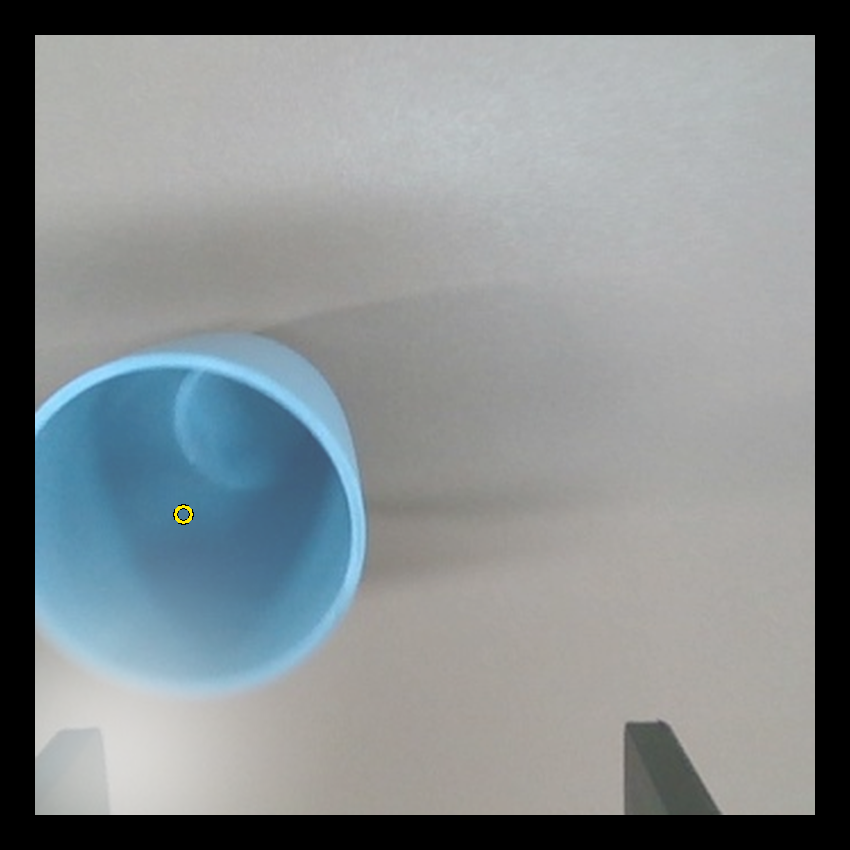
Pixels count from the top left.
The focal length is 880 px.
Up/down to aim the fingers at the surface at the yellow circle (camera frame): Up.
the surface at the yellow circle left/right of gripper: Left.
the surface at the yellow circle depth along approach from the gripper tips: 10.9 cm.
